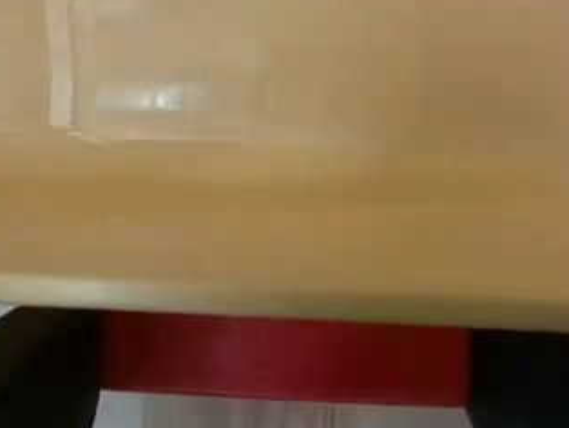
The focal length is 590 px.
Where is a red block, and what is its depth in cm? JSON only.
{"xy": [173, 354], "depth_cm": 9.6}
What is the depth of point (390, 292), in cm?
5.0
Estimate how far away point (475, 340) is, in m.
0.090
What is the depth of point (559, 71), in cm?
11.0
